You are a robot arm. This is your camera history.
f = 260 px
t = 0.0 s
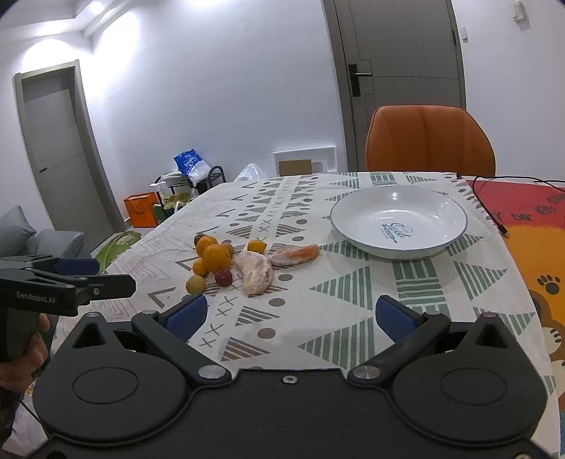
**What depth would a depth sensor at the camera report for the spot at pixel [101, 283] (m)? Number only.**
0.16

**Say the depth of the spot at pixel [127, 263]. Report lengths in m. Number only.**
0.43

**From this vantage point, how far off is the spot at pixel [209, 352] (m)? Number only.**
0.24

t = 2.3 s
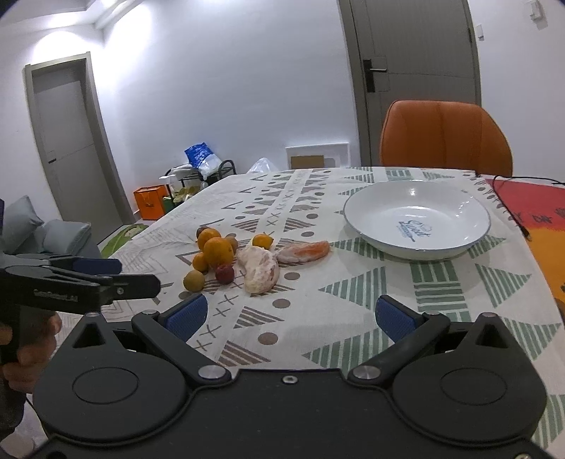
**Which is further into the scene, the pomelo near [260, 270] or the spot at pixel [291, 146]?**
spot at pixel [291, 146]

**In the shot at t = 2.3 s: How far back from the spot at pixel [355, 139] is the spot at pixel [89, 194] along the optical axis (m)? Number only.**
0.40

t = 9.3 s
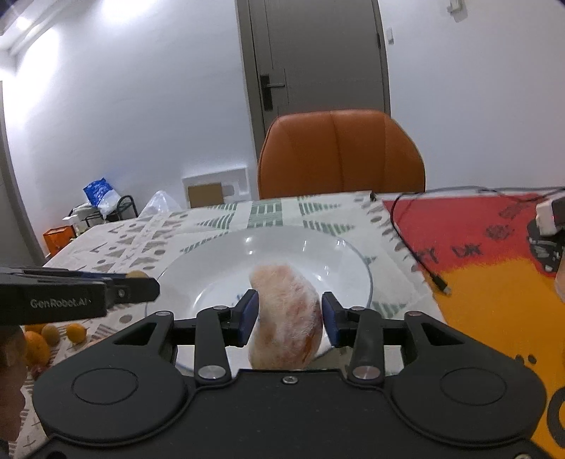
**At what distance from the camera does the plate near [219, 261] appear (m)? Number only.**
0.29

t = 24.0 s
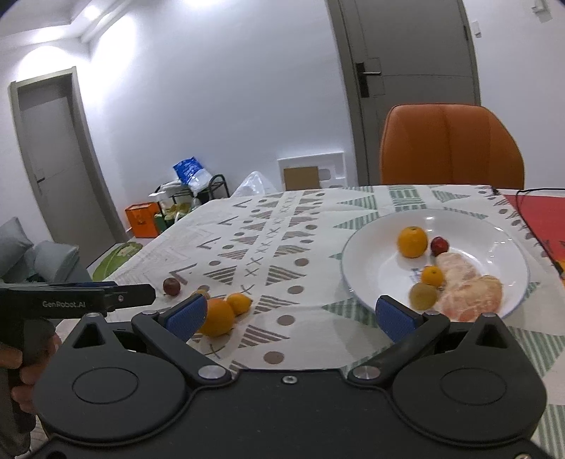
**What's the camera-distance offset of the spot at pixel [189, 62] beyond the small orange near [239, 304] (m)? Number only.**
1.30

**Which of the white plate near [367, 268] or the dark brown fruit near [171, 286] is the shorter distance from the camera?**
white plate

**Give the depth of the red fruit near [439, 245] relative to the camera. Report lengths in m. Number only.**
0.27

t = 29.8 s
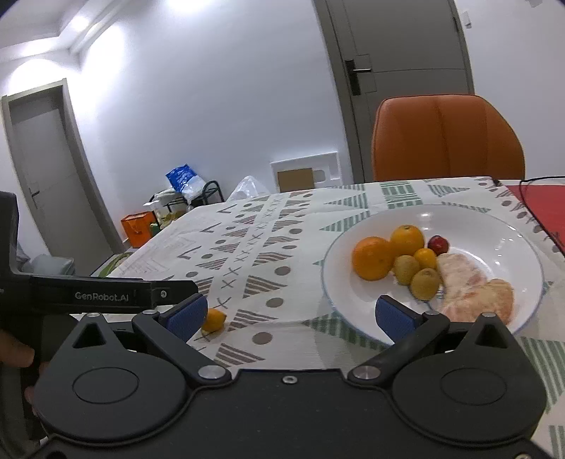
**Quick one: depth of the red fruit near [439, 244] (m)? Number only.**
0.24

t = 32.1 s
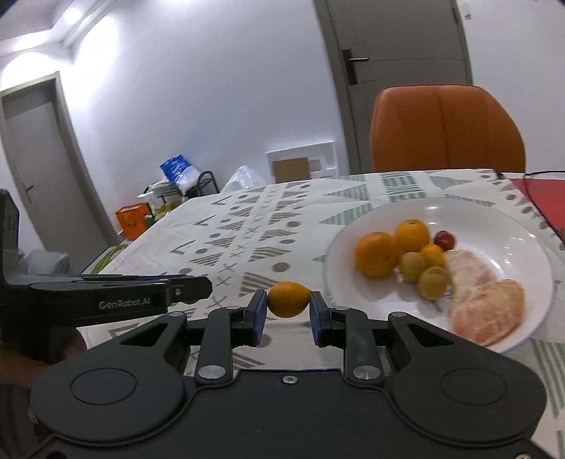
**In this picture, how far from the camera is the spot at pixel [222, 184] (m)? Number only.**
1.93

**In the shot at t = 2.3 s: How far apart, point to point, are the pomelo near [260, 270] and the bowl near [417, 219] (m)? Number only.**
0.24

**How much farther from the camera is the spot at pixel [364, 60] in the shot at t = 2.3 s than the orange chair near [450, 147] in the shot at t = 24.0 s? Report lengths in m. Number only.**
0.73

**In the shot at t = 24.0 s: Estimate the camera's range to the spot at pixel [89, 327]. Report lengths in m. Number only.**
0.07

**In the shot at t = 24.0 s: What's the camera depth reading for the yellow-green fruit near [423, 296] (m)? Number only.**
0.21

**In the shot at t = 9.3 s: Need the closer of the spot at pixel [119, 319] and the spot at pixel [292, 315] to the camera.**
spot at pixel [292, 315]

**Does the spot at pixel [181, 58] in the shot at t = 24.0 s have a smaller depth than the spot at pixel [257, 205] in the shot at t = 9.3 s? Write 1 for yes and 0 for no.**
0

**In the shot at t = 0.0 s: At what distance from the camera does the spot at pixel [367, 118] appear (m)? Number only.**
1.60

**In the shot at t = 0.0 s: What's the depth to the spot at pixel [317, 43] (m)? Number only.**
1.41

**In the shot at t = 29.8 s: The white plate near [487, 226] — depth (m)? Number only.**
0.22

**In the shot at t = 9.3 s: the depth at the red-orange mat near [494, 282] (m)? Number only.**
0.23

